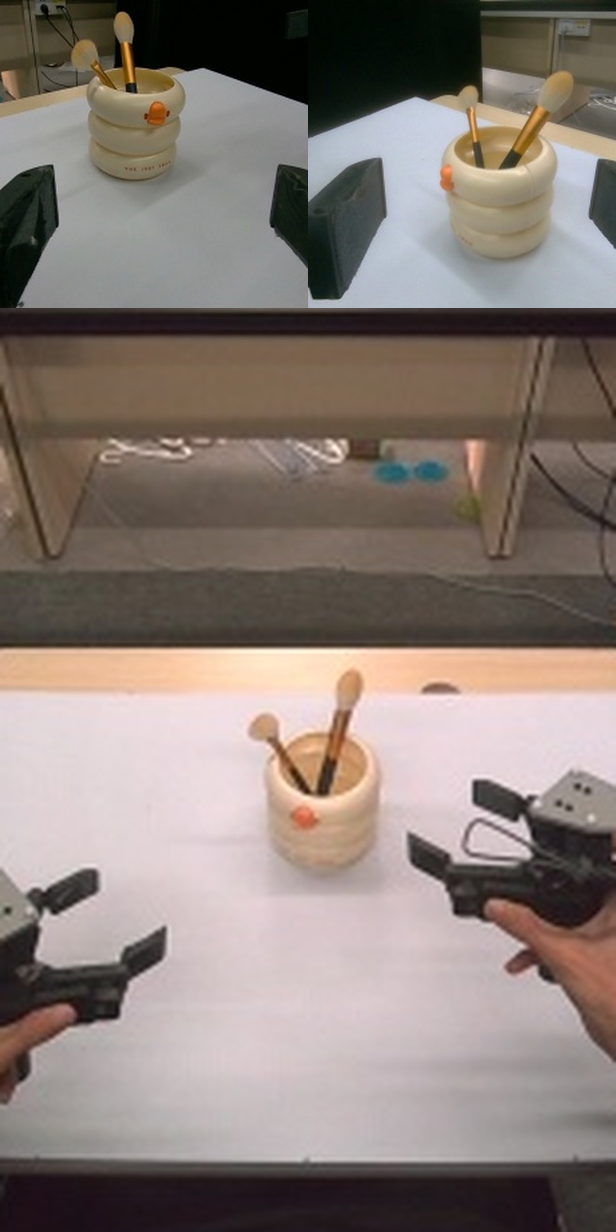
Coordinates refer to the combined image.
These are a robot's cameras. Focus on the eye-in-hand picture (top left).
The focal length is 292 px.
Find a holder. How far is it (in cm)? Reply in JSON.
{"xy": [136, 123], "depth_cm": 27.7}
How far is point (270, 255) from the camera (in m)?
0.254
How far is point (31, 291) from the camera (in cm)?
21.1
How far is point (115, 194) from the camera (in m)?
0.304
